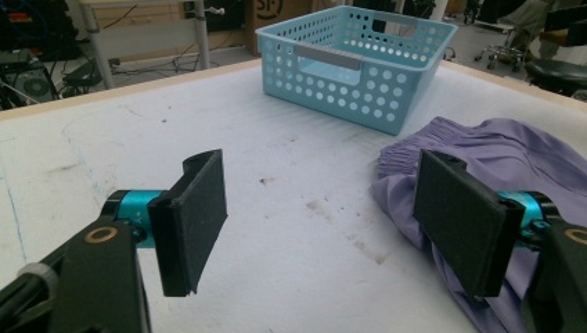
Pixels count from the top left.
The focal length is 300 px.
Is the gap between the camera and point (456, 14) smaller than 6 meters?
[A] Yes [B] No

[A] Yes

Say which is more distant from the camera: point (22, 88) or point (39, 140).
[A] point (39, 140) [B] point (22, 88)

[B] point (22, 88)

Depth of point (60, 29) from the viewer?
[A] 1.2 meters [B] 2.1 meters

[B] 2.1 meters

how much further is point (472, 54) than point (96, 158) from the cam
[A] 0.6 meters [B] 1.3 meters [C] 2.7 meters

[C] 2.7 meters

Depth of point (363, 186) from the viewer?
[A] 0.4 meters [B] 0.3 meters

[B] 0.3 meters

Straight-line distance, point (22, 88) to point (96, 158)?
[A] 1.4 meters [B] 0.8 meters

[A] 1.4 meters

